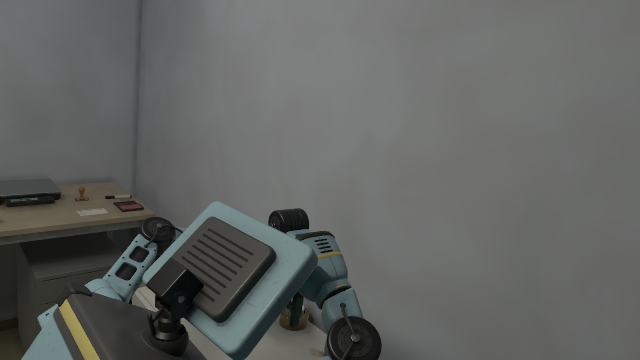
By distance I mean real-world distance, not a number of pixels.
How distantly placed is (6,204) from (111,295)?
1564 millimetres

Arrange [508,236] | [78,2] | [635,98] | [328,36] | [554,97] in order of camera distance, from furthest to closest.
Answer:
[78,2], [328,36], [508,236], [554,97], [635,98]

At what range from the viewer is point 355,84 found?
1.345 m

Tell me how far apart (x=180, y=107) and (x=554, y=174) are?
1.847 m

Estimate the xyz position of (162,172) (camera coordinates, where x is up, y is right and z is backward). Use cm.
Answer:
(4.3, -90.7, -247.0)

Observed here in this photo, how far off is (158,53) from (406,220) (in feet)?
6.063

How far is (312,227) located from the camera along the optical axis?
1.537 metres

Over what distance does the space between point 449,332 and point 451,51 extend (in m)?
0.741

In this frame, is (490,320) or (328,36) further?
(328,36)

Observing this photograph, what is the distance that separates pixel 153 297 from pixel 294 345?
0.565 meters

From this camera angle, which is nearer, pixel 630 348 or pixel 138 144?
pixel 630 348

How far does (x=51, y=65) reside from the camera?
2.319m

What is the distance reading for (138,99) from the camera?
2670 millimetres

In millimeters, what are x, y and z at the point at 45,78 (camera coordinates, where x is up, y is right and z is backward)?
(548, -1483, -2316)

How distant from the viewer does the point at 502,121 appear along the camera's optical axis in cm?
101.4

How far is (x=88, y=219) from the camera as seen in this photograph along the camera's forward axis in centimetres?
204.9

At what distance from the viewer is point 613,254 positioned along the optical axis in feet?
2.838

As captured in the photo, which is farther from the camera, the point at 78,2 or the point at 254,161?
the point at 78,2

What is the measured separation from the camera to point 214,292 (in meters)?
0.736

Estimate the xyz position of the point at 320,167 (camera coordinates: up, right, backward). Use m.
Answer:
(0.043, 0.002, -1.487)

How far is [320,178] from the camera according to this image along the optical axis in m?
1.490

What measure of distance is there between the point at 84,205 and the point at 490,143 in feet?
6.654

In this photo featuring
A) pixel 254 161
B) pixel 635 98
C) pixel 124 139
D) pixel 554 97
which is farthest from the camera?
pixel 124 139
